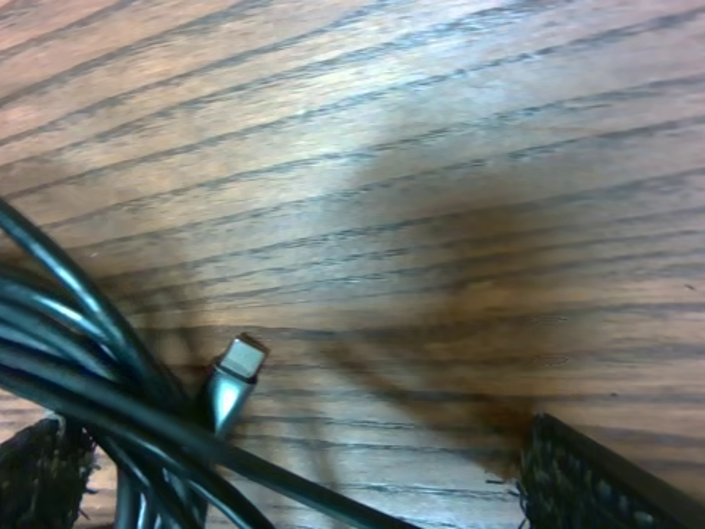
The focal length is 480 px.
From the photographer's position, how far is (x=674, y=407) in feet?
0.316

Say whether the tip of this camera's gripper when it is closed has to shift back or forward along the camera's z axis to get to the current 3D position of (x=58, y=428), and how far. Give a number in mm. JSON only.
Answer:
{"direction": "back", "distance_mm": 17}

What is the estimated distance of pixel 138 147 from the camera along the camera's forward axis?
106 millimetres

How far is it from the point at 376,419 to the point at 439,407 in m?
0.014

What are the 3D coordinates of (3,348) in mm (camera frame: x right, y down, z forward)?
(-78, 19, 101)

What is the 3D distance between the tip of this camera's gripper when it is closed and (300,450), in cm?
1.8

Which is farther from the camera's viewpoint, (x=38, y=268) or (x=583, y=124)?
(x=38, y=268)

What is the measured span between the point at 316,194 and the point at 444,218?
2.7cm

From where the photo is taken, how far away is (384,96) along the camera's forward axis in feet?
0.316

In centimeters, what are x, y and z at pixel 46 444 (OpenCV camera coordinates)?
(-4.9, 2.9, 7.3)

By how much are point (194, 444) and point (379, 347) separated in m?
0.043

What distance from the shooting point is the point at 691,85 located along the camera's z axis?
0.290ft

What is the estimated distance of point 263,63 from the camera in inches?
3.89

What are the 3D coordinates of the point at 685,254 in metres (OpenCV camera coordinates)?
(0.061, -0.002, 0.092)

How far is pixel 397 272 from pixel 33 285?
0.272 ft

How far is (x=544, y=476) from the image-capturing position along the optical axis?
0.291 ft

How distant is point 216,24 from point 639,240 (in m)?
0.095

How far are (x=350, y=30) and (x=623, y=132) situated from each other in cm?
5.5

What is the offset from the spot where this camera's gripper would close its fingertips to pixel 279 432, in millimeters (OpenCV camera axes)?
(-9, 5, 15)

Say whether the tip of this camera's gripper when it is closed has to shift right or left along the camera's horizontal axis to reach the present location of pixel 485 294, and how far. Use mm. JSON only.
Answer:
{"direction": "right", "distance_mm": 34}

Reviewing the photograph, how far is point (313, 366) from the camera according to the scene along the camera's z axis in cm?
10.6

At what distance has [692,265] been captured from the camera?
0.092m

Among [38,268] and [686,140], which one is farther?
[38,268]

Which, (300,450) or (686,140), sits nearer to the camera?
(686,140)

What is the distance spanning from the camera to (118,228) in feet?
0.359
